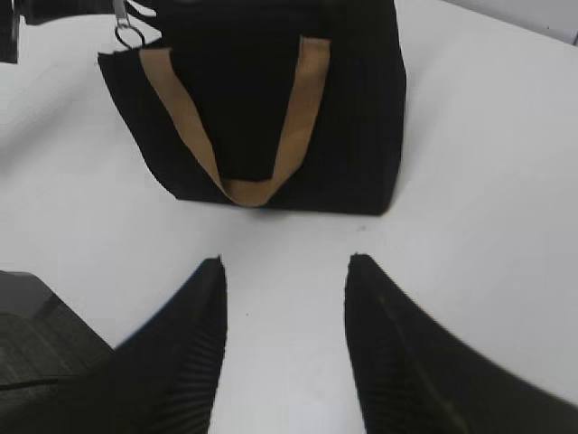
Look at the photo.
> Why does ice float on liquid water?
Ice floats because it is less dense than liquid water.
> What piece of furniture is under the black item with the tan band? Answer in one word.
Table
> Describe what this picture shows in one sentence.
A black bag-like item with a tan band lies on a pale surface, with two dark gripper fingers in the foreground.
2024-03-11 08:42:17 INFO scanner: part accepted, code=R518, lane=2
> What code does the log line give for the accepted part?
R518
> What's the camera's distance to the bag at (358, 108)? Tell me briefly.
The camera is separated from the bag at (358, 108) by 34.9cm.
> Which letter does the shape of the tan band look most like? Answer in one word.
U
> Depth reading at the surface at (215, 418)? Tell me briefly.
The surface at (215, 418) is at a depth of 40.1cm.
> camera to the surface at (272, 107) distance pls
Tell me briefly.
In camera coordinates, the surface at (272, 107) has a depth of 34.4cm.
